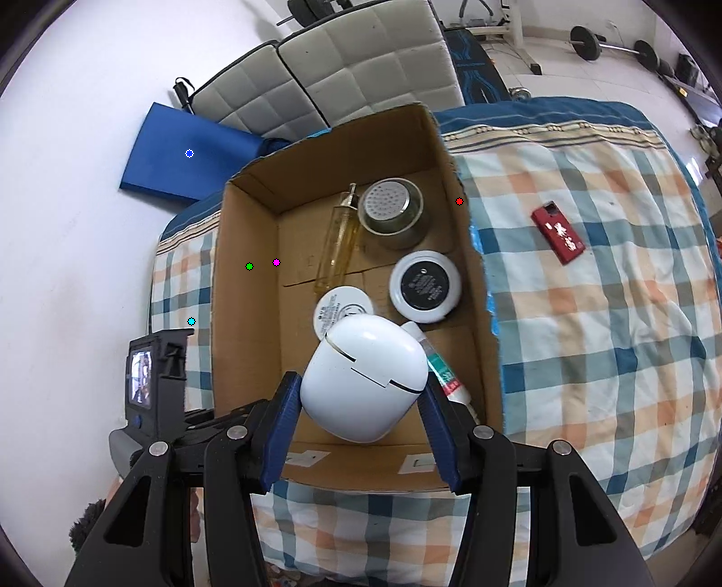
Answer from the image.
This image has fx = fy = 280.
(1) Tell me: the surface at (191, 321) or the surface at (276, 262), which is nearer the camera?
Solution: surface at (276, 262)
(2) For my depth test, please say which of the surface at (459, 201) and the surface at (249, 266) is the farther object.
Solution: surface at (249, 266)
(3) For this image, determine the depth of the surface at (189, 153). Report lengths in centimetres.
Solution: 64.9
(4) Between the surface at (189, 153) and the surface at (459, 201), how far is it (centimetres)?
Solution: 83.8
